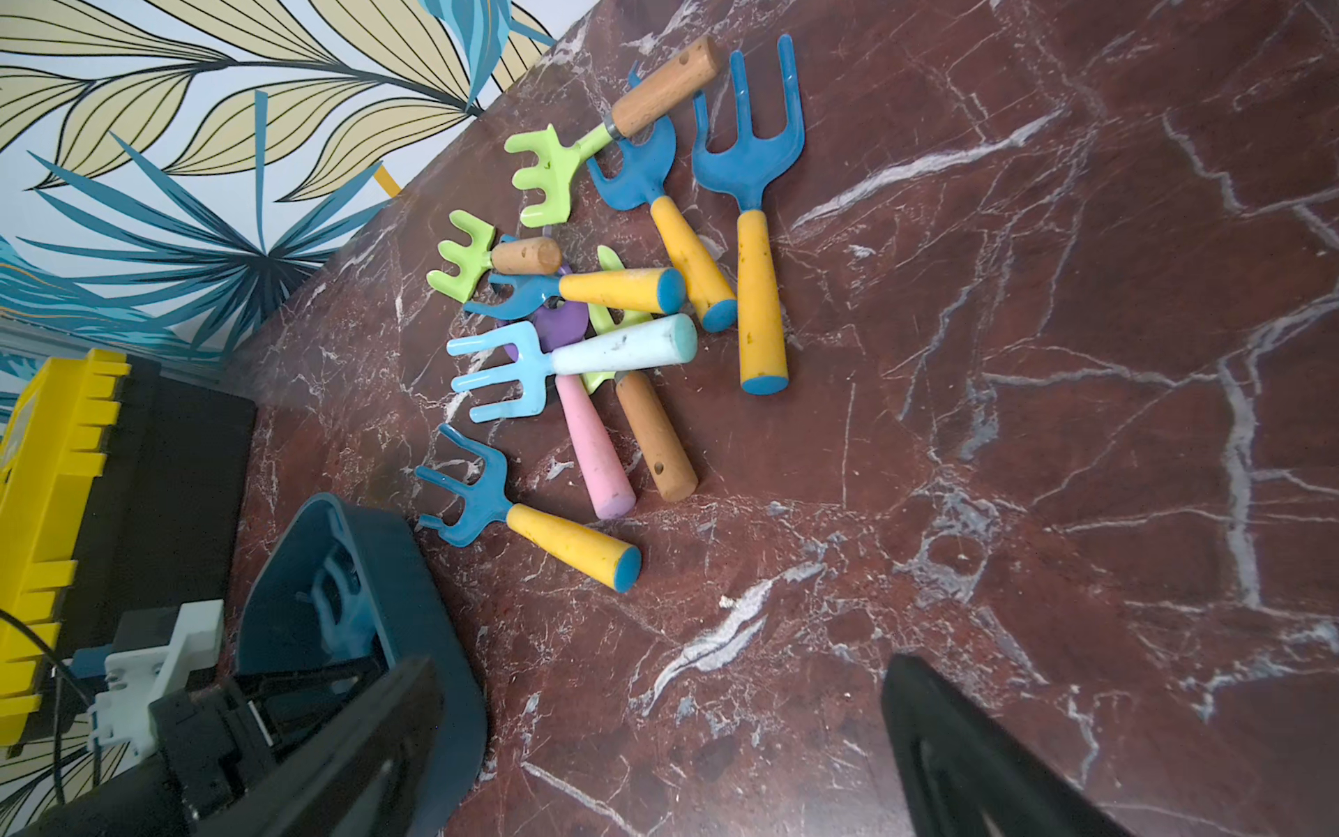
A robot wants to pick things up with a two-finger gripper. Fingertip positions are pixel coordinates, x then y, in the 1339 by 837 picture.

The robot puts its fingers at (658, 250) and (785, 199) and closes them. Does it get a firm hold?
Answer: Yes

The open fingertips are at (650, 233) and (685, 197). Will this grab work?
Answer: Yes

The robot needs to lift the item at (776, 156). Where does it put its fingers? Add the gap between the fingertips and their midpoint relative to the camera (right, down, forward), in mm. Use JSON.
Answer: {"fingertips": [[648, 240], [687, 191]], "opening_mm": 41, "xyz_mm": [7, -130, 335]}

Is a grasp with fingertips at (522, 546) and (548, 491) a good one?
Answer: Yes

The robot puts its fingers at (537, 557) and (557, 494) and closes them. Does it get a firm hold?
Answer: Yes

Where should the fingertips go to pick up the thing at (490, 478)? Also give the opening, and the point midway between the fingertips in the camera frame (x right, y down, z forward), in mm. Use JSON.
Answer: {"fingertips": [[506, 559], [544, 470]], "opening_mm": 65, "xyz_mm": [-95, 69, 339]}

